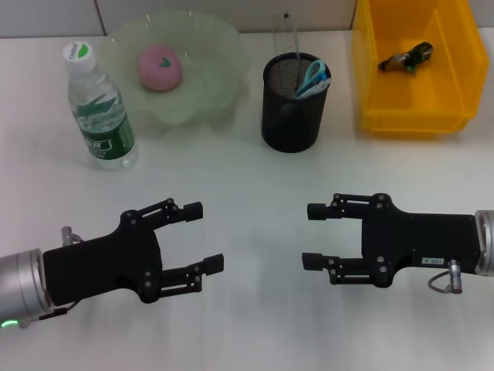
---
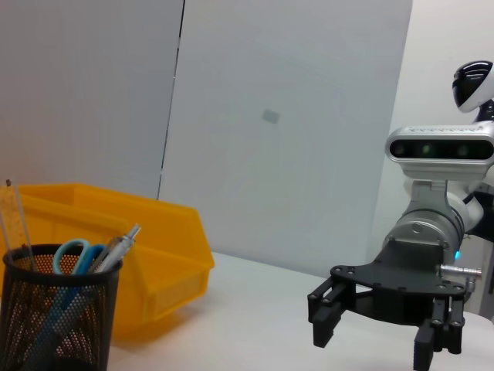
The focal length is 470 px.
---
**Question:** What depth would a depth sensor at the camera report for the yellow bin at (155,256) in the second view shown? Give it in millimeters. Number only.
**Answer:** 583

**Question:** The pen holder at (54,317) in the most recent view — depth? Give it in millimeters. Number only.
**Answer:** 331

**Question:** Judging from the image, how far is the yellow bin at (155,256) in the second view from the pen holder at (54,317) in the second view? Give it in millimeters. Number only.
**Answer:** 253

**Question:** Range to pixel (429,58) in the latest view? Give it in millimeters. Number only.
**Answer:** 2177

